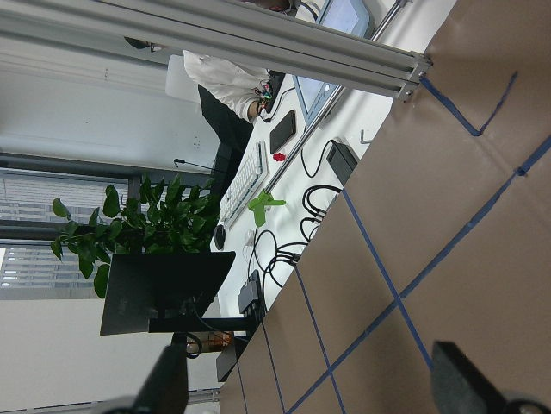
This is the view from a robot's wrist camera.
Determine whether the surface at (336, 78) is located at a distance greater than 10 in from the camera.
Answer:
Yes.
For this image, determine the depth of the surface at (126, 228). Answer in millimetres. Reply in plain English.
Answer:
The surface at (126, 228) appears at a camera distance of 2864 mm.
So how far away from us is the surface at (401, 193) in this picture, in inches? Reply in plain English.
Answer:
The depth of the surface at (401, 193) is 23.5 in.
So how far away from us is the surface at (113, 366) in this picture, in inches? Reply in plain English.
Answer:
From the lens, the surface at (113, 366) is about 90.0 in away.
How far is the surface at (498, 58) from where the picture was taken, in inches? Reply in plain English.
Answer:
The range from the camera to the surface at (498, 58) is 18.3 in.
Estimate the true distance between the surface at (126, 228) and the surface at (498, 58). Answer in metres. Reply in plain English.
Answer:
In the real scene, the surface at (126, 228) and the surface at (498, 58) are separated by 2.778 m, point to point.
